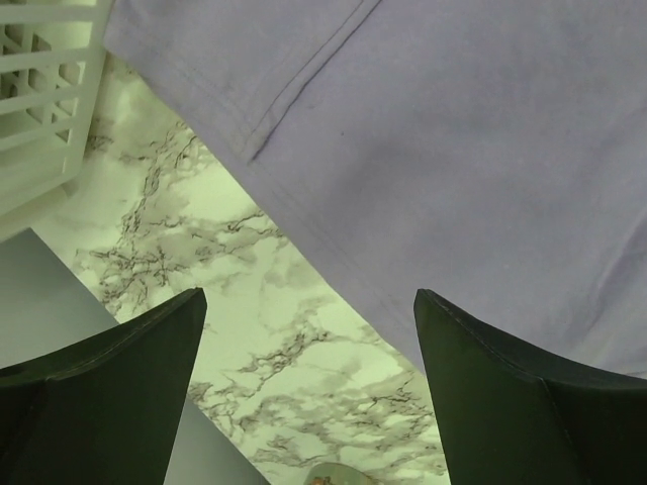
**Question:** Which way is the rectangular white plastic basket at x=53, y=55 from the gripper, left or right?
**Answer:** left

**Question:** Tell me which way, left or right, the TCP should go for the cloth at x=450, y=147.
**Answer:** right

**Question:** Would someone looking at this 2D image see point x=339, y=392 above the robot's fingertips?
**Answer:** no

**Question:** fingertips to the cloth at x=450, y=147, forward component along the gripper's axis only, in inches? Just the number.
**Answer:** 4

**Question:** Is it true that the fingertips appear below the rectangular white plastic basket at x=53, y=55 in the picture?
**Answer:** yes

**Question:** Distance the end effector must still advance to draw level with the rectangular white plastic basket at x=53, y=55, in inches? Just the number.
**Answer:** 5

